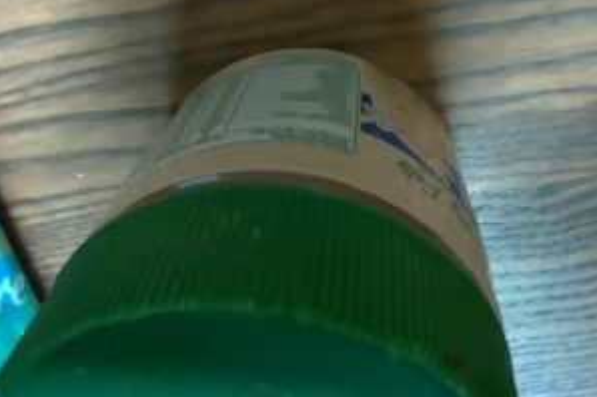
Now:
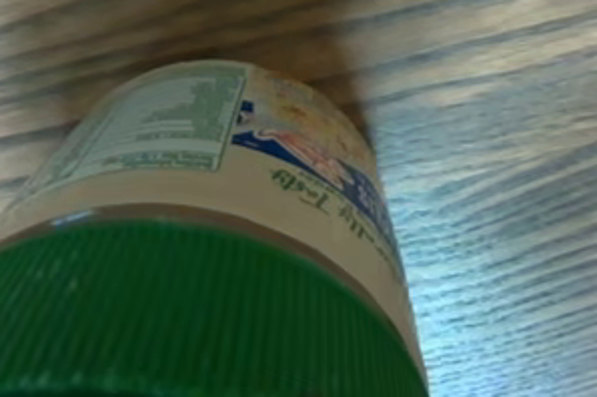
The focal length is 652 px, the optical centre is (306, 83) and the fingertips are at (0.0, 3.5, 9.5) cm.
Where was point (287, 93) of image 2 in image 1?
[394, 90]
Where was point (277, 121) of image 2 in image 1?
[392, 115]
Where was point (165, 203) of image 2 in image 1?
[316, 175]
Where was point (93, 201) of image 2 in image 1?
[251, 164]
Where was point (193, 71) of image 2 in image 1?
[314, 58]
